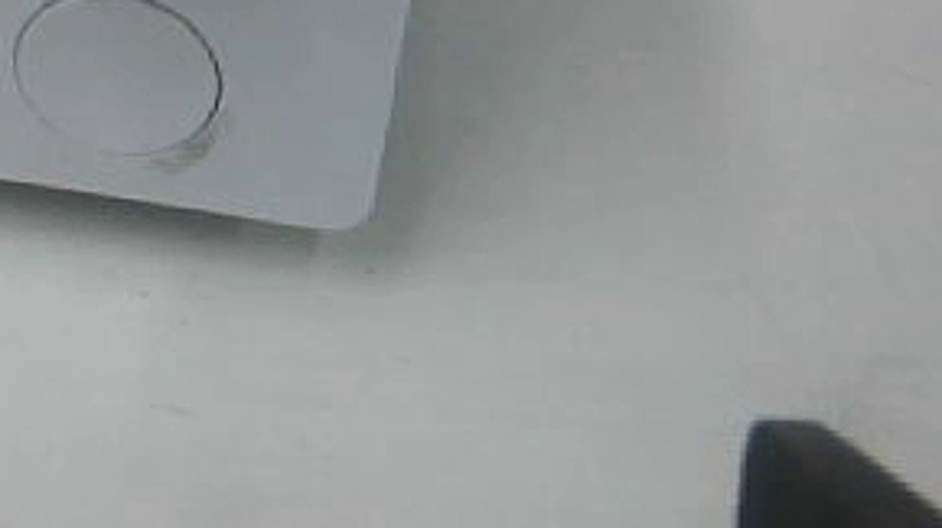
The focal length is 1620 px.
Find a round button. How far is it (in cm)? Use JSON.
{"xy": [118, 70], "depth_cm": 27.5}
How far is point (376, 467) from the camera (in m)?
0.273
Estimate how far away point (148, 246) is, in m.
0.310
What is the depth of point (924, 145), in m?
0.363
